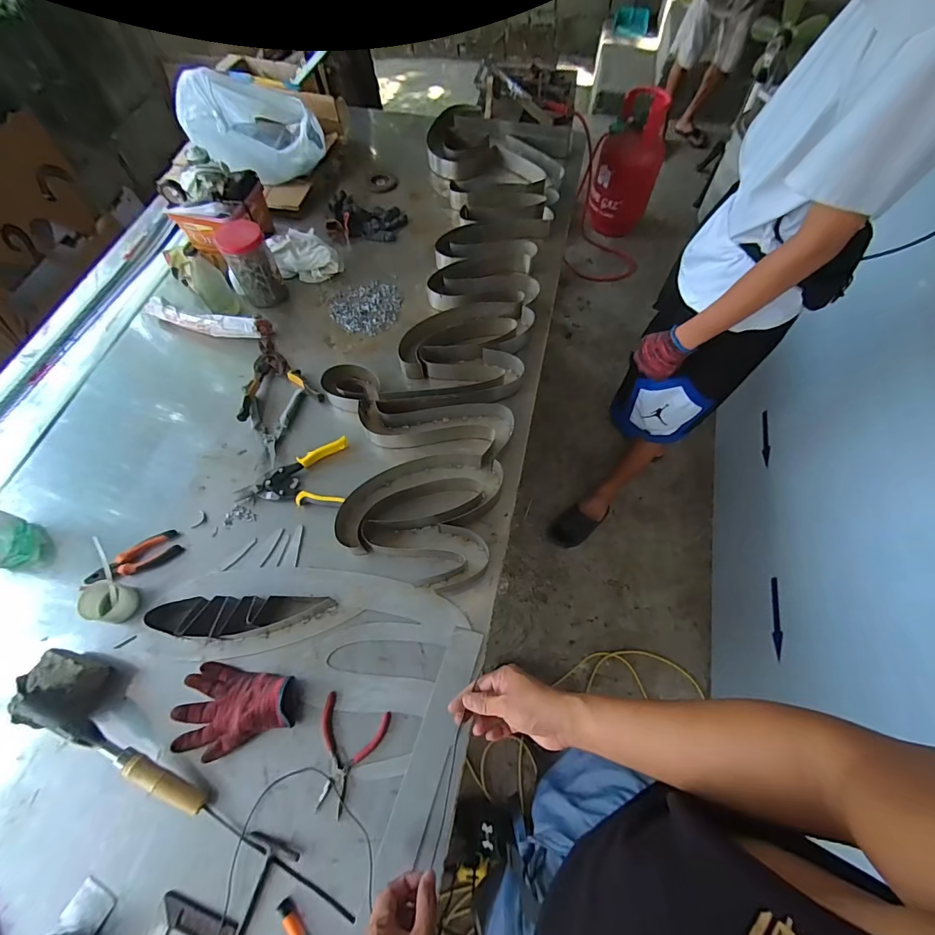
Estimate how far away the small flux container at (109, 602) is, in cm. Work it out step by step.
Edge pixels: (76, 602), (140, 602)
Actual size parallel to the image plane ≈ 11.2 cm
Size in pixels = 140 - 76 = 64 px
Focal length ≈ 440 px
Distance = focal length * actual size / size in pixels = 440 * 11.2 / 64 = 77.0 cm
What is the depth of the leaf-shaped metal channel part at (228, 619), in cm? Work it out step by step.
Edge pixels: (143, 616), (317, 616)
Actual size parallel to the image plane ≈ 29.3 cm
Size in pixels = 317 - 143 = 174 px
Distance = focal length * actual size / size in pixels = 440 * 29.3 / 174 = 74.1 cm
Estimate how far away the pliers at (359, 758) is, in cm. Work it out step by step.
Edge pixels: (330, 692), (338, 819)
Actual size parallel to the image plane ≈ 19.4 cm
Size in pixels = sqrt((338 - 330)^2 + (819 - 692)^2) = 127 px
Distance = focal length * actual size / size in pixels = 440 * 19.4 / 127 = 67.2 cm
